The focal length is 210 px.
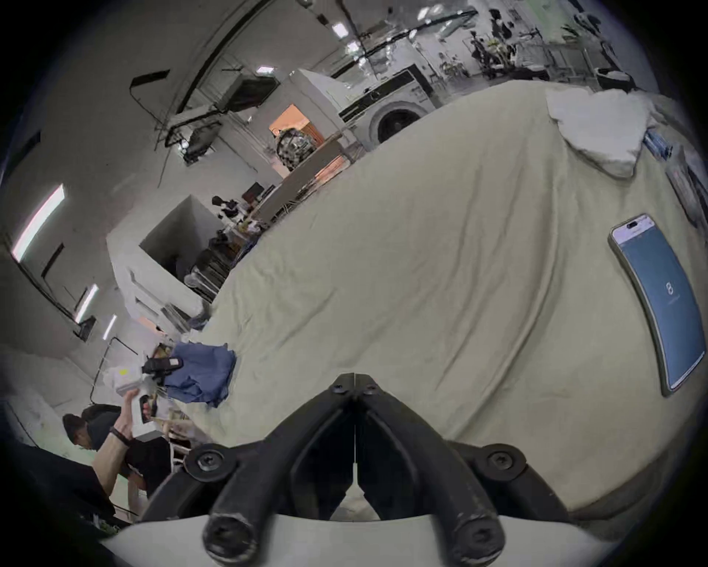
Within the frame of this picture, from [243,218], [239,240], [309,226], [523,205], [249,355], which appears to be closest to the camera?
[523,205]

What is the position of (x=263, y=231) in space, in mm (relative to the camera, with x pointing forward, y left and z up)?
(1327, 622, 358)

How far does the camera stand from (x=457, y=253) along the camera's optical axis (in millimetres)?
214

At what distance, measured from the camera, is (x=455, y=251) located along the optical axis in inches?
8.56

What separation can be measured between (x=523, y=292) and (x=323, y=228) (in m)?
0.480

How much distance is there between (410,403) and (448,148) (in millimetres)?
479

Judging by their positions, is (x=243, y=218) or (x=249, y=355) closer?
(x=249, y=355)

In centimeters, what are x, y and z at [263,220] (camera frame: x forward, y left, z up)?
(121.6, 57.4, 40.1)

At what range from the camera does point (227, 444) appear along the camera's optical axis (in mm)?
270

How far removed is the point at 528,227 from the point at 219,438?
0.604 metres

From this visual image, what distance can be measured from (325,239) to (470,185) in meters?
0.329

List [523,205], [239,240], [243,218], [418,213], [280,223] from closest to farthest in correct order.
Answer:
[523,205]
[418,213]
[280,223]
[243,218]
[239,240]

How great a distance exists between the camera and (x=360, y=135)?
122.4cm

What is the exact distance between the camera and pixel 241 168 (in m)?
5.149

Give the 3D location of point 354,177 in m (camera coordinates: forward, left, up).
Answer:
(0.675, -0.004, 0.371)

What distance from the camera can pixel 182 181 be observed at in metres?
3.741

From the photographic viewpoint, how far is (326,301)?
32.8 cm

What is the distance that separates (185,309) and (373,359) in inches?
185.05

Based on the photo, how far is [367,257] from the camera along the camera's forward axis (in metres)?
0.326

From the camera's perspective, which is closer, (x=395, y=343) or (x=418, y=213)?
(x=395, y=343)

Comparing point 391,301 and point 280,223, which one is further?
point 280,223

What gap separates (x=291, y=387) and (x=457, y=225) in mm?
309

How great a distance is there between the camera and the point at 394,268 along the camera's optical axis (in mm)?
270
